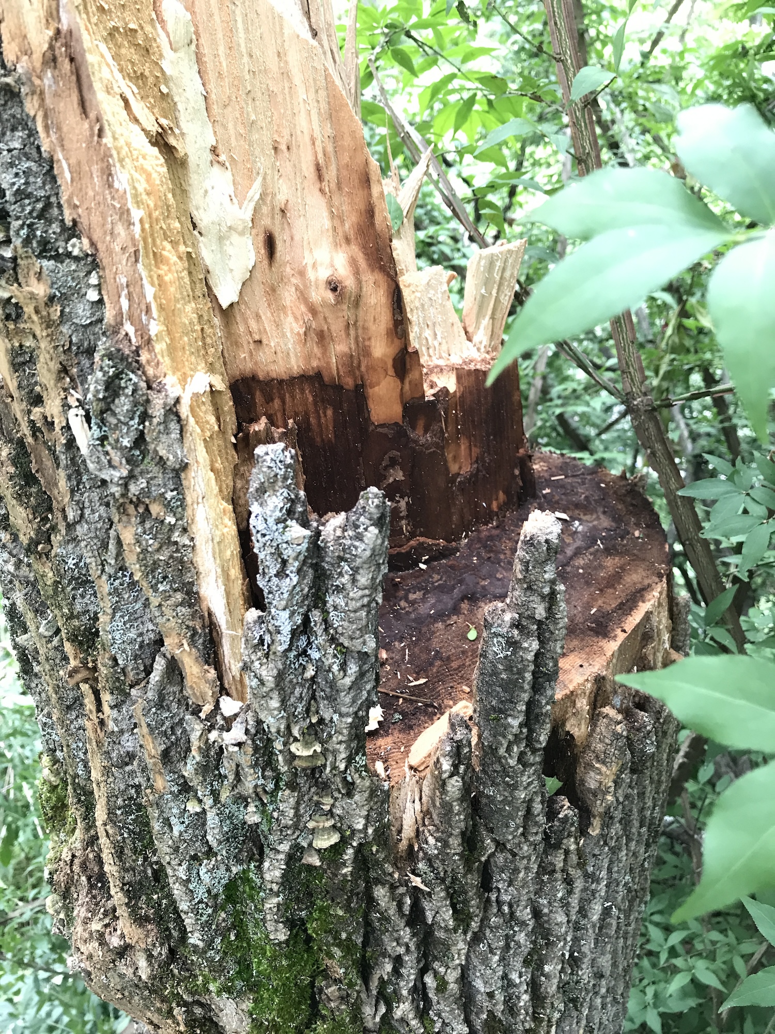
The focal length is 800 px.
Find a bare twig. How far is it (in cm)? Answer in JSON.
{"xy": [437, 169], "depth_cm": 74.6}
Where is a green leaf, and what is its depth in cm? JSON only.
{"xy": [601, 282], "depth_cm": 25.3}
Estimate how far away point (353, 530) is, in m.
0.407
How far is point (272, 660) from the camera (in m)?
0.429
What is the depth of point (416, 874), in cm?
48.0
